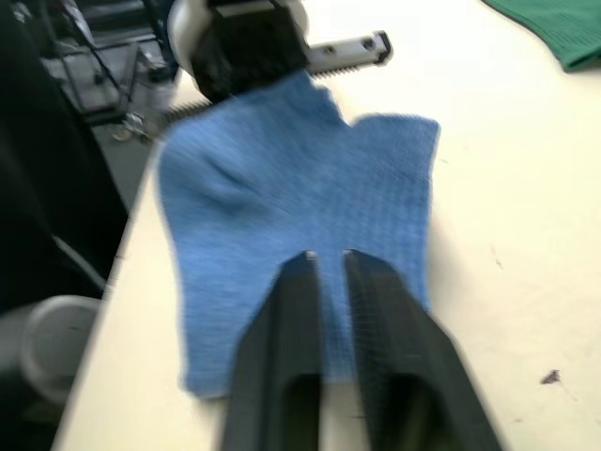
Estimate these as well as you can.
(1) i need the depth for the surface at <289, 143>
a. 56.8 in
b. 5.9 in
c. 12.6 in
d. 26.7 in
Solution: b.
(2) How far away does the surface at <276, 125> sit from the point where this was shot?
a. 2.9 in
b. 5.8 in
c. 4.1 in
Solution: b.
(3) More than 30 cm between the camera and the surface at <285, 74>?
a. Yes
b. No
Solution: b.
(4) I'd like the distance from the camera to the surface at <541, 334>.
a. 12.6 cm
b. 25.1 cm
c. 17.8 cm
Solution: a.
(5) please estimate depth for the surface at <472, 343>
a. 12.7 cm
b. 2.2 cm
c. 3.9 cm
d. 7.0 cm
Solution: a.
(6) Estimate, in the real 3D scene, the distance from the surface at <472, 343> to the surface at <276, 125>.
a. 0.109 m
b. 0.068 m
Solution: a.
